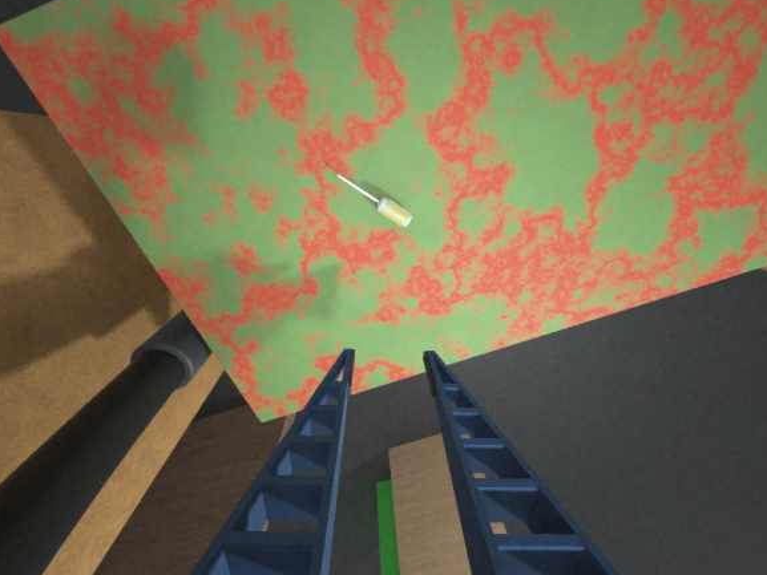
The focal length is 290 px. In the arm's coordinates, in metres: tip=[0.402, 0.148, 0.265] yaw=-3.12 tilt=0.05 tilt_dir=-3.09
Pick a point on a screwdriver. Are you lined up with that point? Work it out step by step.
Screwdriver: at (386, 207)
Spot straight below the gripper: (371, 233)
Gap right in the picture: about 0.016 m
Gap up in the picture: about 0.039 m
Picture right, in the arm's axes = (cos(yaw), sin(yaw)) = (cos(-3.12), sin(-3.12)) = (-1.000, -0.022)
Picture up, in the arm's axes = (-sin(yaw), cos(yaw)) = (0.022, -1.000)
Move = gap right * picture right + gap up * picture up = 0.016 * (-1.000, -0.022) + 0.039 * (0.022, -1.000) = (-0.015, -0.039) m
New position = tip + move = (0.402, 0.148) + (-0.015, -0.039) = (0.387, 0.109) m
Length of the move = sqrt((-0.015)^2 + (-0.039)^2) = 0.042 m
Lined up (within 0.02 m)? 0.042 >= 0.02, so no
